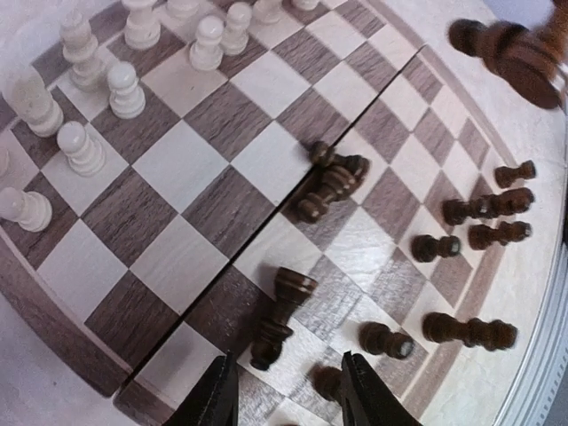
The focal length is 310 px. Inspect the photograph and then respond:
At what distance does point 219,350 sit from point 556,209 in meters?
0.391

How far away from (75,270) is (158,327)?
0.041m

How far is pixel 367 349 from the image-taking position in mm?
135

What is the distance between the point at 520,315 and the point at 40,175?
0.362 metres

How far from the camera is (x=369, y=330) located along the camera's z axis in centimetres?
13.8

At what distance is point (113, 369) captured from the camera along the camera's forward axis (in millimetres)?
103

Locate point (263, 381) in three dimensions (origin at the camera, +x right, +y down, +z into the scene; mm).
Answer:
(-9, 72, 122)

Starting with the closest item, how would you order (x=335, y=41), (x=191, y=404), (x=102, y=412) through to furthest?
(x=191, y=404) → (x=102, y=412) → (x=335, y=41)

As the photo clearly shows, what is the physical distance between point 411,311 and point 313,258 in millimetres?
65

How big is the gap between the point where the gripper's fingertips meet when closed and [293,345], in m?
0.036

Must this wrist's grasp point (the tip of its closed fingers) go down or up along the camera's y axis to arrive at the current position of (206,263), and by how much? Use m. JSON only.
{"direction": "up", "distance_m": 0.031}

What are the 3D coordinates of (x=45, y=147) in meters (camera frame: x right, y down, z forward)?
(-0.105, -0.029, 0.108)

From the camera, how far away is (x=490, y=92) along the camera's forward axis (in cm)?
25.7

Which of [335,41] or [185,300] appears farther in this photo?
[335,41]

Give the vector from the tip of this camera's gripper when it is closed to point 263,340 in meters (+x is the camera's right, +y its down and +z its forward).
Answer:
(-0.010, 0.000, 0.025)

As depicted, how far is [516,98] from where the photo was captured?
28.0cm

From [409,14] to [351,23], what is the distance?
115mm

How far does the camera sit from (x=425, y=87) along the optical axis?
0.183 m

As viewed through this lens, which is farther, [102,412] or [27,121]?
[102,412]

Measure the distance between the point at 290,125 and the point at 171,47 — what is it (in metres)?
0.072

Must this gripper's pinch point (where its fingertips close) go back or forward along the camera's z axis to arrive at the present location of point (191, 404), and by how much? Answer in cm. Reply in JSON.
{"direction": "back", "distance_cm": 2.9}

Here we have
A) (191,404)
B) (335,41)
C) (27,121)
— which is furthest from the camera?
(335,41)

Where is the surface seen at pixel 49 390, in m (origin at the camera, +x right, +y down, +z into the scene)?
(-0.120, 0.090, 0.110)

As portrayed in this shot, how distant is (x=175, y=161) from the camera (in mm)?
126

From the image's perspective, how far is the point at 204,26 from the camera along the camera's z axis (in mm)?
112

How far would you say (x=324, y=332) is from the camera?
0.135m
